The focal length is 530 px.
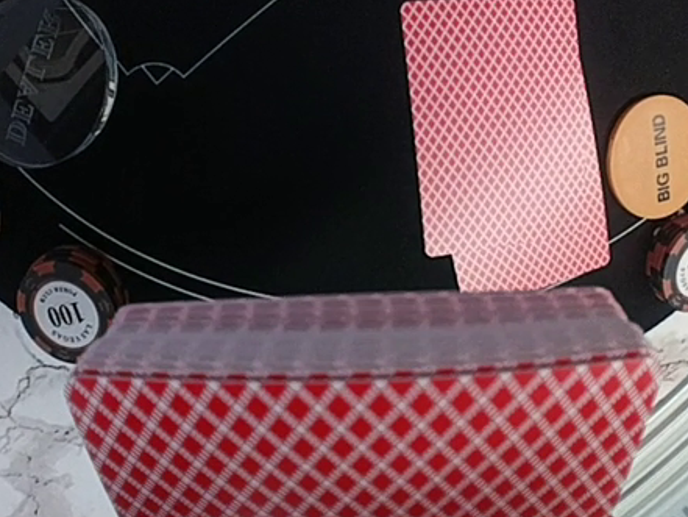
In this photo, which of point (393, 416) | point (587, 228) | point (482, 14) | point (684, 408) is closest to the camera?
point (393, 416)

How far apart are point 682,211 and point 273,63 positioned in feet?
0.558

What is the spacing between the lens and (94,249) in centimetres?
17.6

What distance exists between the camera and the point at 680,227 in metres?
0.178

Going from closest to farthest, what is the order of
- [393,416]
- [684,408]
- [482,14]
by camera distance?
1. [393,416]
2. [482,14]
3. [684,408]

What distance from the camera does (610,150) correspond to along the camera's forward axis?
0.569ft

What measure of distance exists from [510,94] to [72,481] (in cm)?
25.5

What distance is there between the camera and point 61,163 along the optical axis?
0.166 m

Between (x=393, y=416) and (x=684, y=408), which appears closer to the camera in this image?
(x=393, y=416)

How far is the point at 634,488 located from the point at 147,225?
27.9 centimetres

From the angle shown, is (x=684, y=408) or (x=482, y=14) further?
(x=684, y=408)

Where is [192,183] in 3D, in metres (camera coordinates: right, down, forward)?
(-0.051, -0.025, 0.172)

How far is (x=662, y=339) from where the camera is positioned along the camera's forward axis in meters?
0.208

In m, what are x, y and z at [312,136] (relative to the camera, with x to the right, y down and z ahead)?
(-0.010, -0.040, 0.169)

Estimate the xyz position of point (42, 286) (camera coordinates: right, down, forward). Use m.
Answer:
(-0.104, 0.011, 0.162)

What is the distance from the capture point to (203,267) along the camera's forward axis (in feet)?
0.597

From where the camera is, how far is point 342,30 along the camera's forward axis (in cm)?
15.8

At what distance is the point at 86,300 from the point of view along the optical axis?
16.5 cm

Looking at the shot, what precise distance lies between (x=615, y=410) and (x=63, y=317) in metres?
0.173

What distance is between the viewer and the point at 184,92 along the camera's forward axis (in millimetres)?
161

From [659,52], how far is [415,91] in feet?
0.323

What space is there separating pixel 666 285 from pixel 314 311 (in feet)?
0.590

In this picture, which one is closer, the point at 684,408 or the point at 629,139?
the point at 629,139
